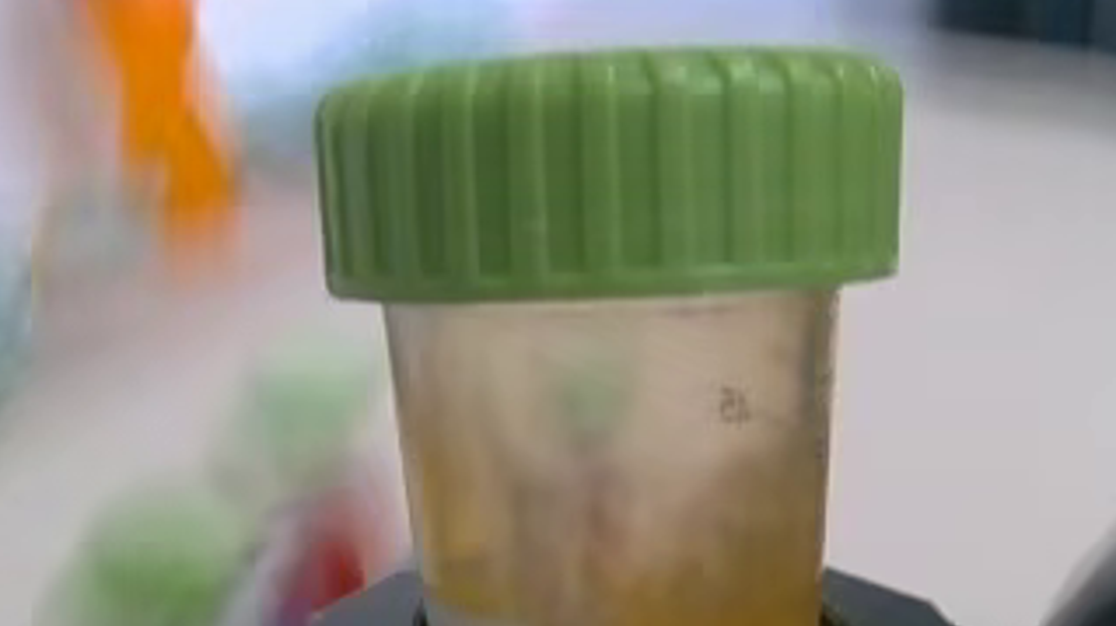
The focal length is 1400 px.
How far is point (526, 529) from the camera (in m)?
0.075
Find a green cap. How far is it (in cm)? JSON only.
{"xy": [631, 169], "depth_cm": 6.7}
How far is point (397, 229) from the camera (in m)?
0.073
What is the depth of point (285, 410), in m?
0.319
